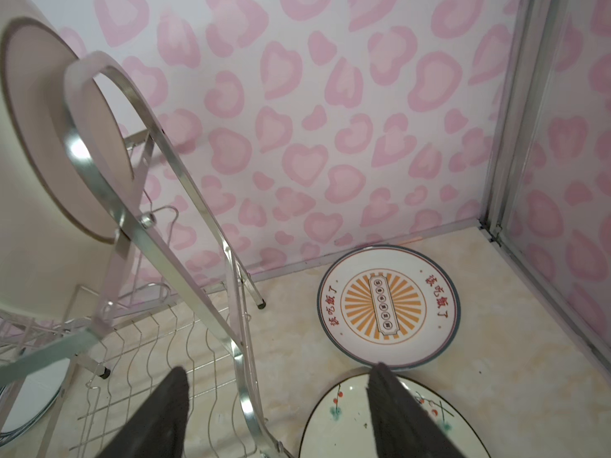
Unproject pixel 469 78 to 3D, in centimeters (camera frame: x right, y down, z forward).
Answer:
(21.7, -19.1, 39.9)

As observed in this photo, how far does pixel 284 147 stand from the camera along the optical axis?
16.74 inches

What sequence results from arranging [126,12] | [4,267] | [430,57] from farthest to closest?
[430,57] > [126,12] > [4,267]

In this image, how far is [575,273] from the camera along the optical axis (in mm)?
429

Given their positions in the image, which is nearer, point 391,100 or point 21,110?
point 21,110

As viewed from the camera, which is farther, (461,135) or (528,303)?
(461,135)

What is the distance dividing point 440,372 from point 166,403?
0.390m

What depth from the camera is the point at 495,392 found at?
355mm

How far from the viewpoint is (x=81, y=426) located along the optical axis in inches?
16.61

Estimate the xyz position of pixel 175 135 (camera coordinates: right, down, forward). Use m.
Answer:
(-0.195, -0.130, 0.393)

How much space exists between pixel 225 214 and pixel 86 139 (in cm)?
35.2

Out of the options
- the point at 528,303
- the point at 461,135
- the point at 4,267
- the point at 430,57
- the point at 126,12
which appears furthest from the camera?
the point at 461,135

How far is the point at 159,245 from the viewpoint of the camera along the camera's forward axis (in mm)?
178

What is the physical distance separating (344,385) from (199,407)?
0.718 ft

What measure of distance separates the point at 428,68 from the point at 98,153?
398 millimetres

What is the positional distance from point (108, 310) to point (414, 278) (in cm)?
43.3

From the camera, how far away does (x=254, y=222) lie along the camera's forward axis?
19.90 inches

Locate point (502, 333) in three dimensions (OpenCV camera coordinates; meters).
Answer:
(0.253, 0.126, 0.397)

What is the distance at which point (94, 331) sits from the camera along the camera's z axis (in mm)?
124

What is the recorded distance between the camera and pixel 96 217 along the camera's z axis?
16.0cm

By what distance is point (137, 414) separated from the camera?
0.226 ft

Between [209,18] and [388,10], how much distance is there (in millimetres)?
212

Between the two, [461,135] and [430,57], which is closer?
[430,57]
